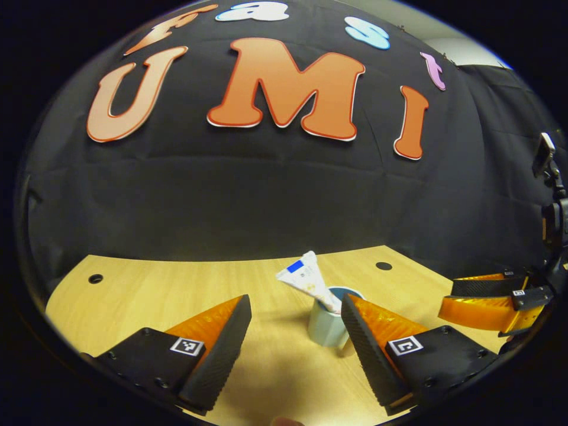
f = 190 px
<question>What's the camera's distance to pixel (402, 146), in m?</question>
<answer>0.441m.</answer>
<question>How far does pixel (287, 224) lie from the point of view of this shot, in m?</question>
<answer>Around 0.462m.</answer>
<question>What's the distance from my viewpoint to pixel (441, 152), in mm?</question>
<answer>Pixel (441, 152) sits about 473mm away.</answer>
